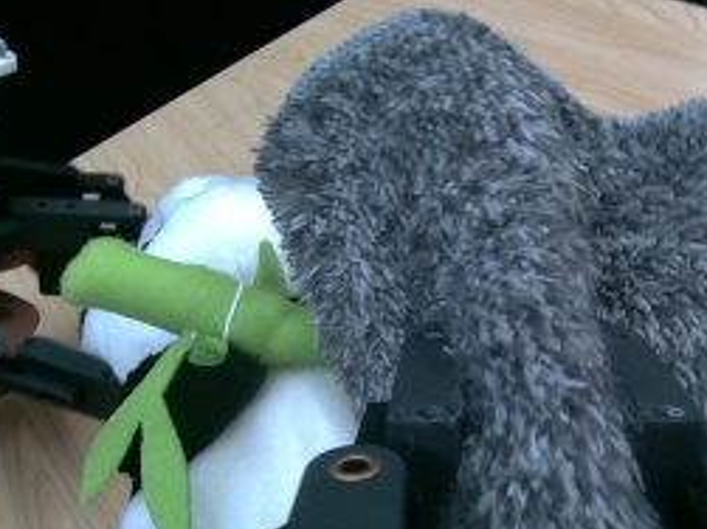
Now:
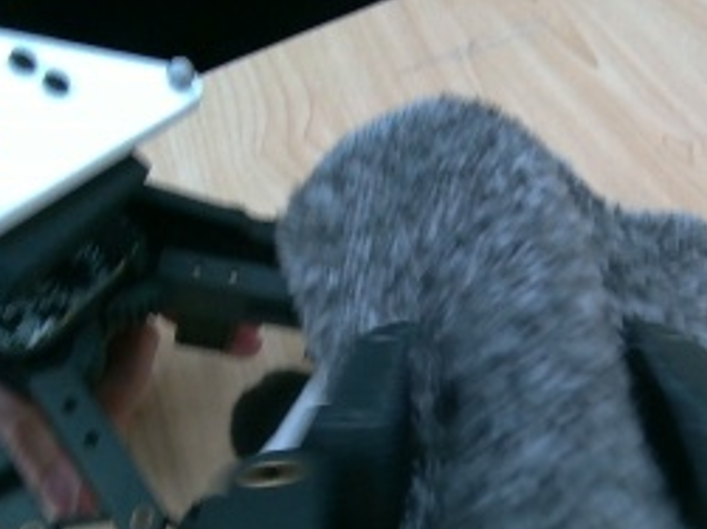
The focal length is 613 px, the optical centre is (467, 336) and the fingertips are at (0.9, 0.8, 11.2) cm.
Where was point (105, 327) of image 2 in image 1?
out of view
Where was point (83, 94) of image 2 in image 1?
out of view
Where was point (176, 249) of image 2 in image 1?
[22, 196]
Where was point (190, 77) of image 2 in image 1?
[4, 48]
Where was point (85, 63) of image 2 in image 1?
out of view
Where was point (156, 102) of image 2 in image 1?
out of view
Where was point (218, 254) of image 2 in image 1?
[57, 197]
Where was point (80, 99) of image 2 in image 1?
out of view
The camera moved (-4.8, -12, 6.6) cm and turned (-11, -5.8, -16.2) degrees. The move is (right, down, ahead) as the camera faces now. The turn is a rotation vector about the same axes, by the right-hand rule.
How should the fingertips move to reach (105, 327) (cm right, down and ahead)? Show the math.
Same point in image 1: out of view, so can't triangulate
Depth by eye ≈ 16.4 cm
Right of the camera = (x − centre x) × depth / focal length = (105 − 467) × 16.4 / 613 = -9.7 cm
Down from the camera = (y − centre y) × depth / focal length = (327 − 336) × 16.4 / 613 = -0.2 cm
From the fingertips = (right, down, depth) − fingertips = (-9.7, -0.2, 16.4) − (0.9, 0.8, 11.2) = (-10.6, -1.0, 5.2) cm
Between the fingers? no
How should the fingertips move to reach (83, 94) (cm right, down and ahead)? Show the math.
Same point in image 1: out of view, so can't triangulate
Depth by eye ≈ 12.2 cm
Right of the camera = (x − centre x) × depth / focal length = (83 − 467) × 12.2 / 613 = -7.6 cm
Down from the camera = (y − centre y) × depth / focal length = (94 − 336) × 12.2 / 613 = -4.8 cm
From the fingertips = (right, down, depth) − fingertips = (-7.6, -4.8, 12.2) − (0.9, 0.8, 11.2) = (-8.5, -5.6, 1.0) cm
Between the fingers? no
